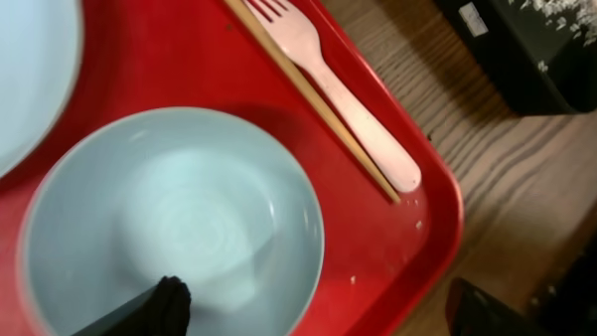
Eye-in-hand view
Query: If you pull the plate @ [41, 24] toward the centre of the photo, on which side of it are you, right or left?
Result: Right.
Query: Using the usual image convention with the origin at the top-left corner, which has a greater row index: the chopstick @ [359, 155] or the fork @ [285, 23]?
Result: The chopstick.
Query: If the photo is rotated 90 degrees clockwise, which ends up farther left: the fork @ [285, 23] or the chopstick @ [359, 155]?
Result: The chopstick.
